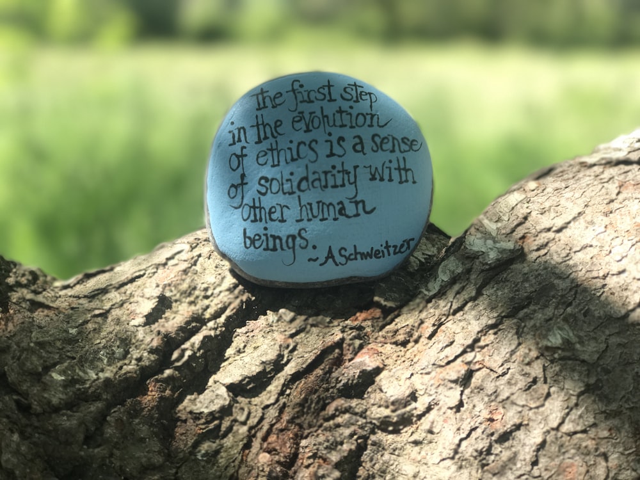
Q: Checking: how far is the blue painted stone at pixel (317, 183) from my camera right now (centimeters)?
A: about 36.6 cm
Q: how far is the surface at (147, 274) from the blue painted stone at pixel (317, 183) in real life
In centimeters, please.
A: about 8.1 cm
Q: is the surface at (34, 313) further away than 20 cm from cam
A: yes
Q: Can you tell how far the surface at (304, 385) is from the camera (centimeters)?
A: about 34.5 cm
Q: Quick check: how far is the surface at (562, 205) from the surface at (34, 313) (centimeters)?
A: about 21.6 cm
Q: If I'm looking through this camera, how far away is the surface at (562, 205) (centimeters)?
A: about 36.6 cm
